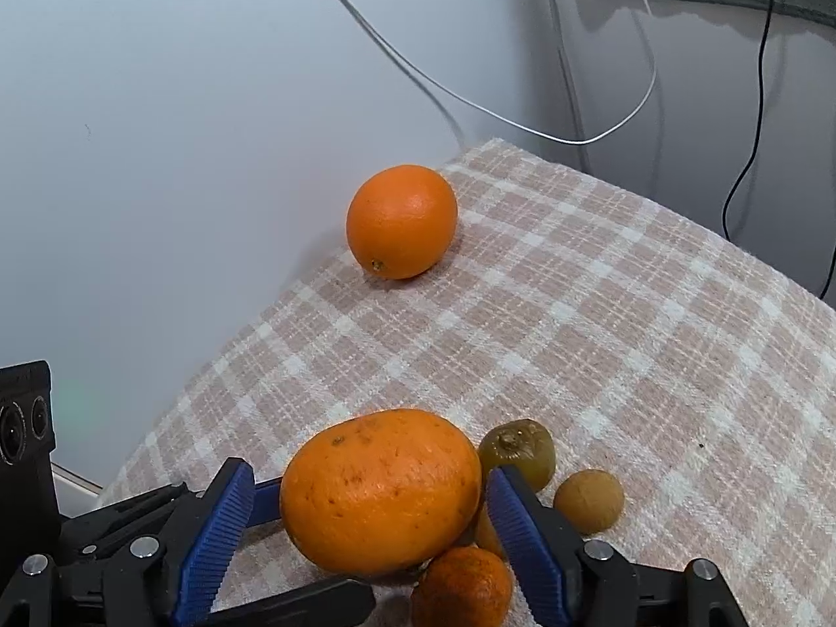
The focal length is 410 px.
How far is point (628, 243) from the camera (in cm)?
19.3
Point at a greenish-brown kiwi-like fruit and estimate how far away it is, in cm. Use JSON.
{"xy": [516, 454], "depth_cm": 13.9}
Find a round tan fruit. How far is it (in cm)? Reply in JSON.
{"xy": [588, 498], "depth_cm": 12.4}
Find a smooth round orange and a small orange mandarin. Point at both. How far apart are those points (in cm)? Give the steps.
Smooth round orange: at (401, 222), depth ≈ 21.3 cm
Small orange mandarin: at (460, 597), depth ≈ 11.1 cm
Offset in the image plane ≈ 15.3 cm
Depth offset = 21.3 - 11.1 = 10.2 cm
Total distance = √(offset in the image plane² + depth offset²) = √(15.3² + 10.2²) = 18.4 cm
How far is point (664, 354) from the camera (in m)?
0.153
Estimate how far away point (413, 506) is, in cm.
11.1
